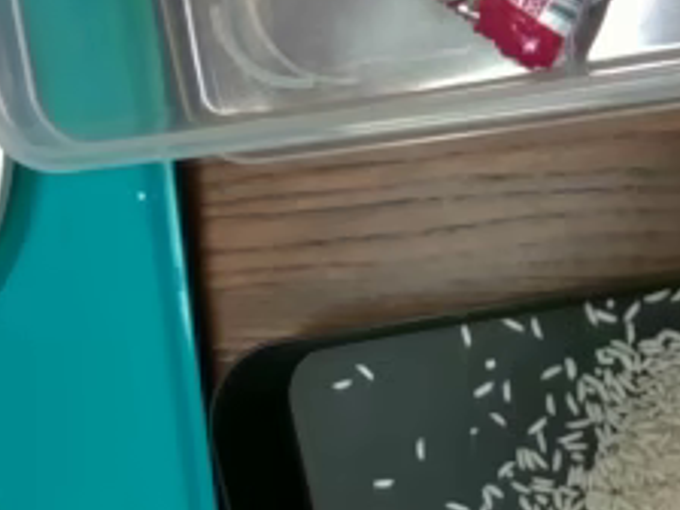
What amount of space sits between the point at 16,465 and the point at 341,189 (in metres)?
0.154

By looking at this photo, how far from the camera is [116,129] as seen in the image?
0.251m

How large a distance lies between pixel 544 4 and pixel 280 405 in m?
0.139

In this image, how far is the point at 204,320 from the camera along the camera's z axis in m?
0.320

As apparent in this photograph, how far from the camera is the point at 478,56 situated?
287 millimetres

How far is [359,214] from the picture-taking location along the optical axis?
0.998ft

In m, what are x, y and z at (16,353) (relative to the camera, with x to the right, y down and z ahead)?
(-0.113, 0.035, 0.336)

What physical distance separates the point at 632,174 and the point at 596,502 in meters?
0.094

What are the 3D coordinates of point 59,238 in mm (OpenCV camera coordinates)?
(-95, -5, 328)

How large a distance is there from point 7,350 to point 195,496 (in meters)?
0.084

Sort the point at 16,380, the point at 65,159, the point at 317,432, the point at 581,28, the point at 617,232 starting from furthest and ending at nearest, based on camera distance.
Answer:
the point at 16,380 > the point at 317,432 > the point at 617,232 > the point at 581,28 > the point at 65,159

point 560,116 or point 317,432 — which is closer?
point 560,116

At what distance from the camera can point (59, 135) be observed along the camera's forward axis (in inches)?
8.64

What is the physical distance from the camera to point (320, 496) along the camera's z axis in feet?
1.021

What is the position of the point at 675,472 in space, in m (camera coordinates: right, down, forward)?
(0.094, 0.062, 0.282)

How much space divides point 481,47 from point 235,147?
11.1 cm

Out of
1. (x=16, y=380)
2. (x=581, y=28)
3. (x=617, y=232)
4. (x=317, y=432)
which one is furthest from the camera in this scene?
(x=16, y=380)

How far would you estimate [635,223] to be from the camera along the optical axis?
0.284 metres

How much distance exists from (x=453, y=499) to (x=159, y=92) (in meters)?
0.153

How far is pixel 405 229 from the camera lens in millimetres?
301

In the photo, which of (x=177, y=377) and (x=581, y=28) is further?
(x=177, y=377)

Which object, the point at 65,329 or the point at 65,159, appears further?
the point at 65,329

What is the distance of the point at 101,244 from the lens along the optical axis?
0.324 metres
